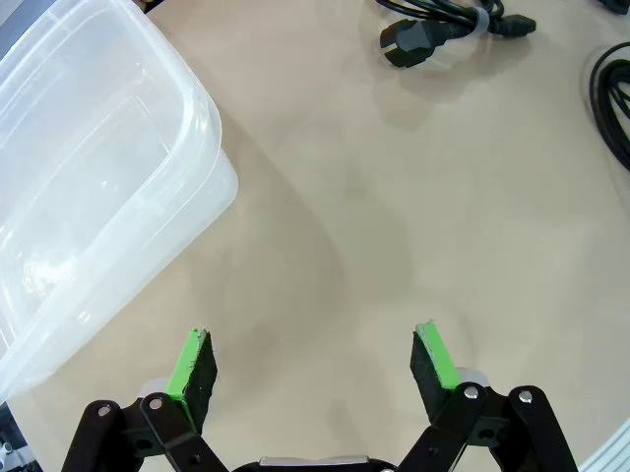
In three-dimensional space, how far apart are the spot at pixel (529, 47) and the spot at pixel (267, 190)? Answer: 26.4 centimetres
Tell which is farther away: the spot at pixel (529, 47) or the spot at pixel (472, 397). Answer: the spot at pixel (529, 47)
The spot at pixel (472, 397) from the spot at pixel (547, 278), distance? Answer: 18.4 centimetres
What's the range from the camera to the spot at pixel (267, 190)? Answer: 25.7 centimetres
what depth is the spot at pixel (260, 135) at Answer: 26.3 centimetres
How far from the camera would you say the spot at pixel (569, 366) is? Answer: 21.4 centimetres
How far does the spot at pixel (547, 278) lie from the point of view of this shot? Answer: 22.4 centimetres
